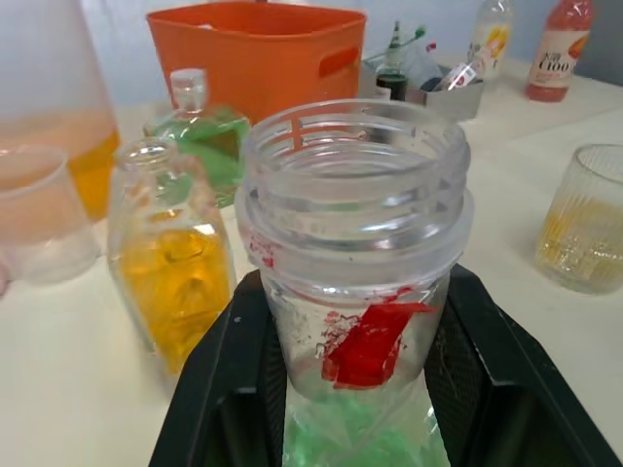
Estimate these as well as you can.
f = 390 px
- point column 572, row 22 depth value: 21.9 inches
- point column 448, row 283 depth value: 2.8 inches
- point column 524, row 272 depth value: 12.4 inches
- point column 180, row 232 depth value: 7.4 inches
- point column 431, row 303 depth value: 2.6 inches
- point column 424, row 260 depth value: 2.4 inches
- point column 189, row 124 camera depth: 13.6 inches
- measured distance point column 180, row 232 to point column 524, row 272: 10.7 inches
